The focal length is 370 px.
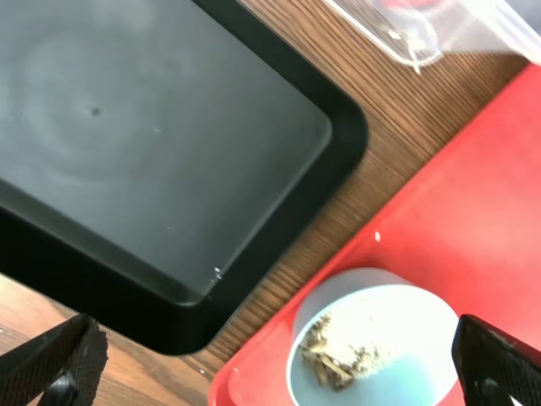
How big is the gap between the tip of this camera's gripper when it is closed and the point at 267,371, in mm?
212

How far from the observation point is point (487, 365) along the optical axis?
7.8 centimetres

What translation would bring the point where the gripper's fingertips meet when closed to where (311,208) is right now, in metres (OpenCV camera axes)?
(0.023, -0.031, 0.120)

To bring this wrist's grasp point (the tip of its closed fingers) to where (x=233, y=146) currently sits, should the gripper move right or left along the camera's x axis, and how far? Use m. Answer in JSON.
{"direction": "left", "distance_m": 0.024}

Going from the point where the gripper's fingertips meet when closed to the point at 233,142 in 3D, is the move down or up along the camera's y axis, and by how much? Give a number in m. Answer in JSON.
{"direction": "up", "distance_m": 0.071}

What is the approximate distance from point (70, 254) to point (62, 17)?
0.453 feet

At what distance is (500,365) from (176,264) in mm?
208

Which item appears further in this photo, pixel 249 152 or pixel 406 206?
pixel 406 206

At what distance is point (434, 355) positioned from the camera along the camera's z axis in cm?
26.6

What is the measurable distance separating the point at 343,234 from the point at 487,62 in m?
0.145

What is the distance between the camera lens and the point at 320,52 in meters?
0.218

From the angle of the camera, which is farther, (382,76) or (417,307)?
(417,307)

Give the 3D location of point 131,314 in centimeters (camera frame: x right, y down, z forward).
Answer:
(-8.8, 7.0, 23.2)

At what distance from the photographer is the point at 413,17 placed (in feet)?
0.687

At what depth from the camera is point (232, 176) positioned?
23.3 cm

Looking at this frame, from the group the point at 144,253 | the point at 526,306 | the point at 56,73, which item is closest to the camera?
the point at 56,73

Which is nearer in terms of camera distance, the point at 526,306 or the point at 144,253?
the point at 144,253

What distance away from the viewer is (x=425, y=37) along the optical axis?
215 mm

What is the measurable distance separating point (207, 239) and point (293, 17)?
0.147m

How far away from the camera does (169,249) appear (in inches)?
9.64

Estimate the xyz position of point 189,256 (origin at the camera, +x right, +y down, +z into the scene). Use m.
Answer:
(-0.054, 0.036, 0.248)

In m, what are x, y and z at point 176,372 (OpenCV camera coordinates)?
(-0.071, 0.129, 0.277)

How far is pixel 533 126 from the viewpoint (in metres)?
0.243

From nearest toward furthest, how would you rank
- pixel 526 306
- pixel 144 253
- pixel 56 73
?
pixel 56 73
pixel 144 253
pixel 526 306

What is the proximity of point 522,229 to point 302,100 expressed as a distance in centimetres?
19.3

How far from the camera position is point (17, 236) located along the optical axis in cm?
22.0

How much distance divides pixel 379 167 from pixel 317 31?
0.095m
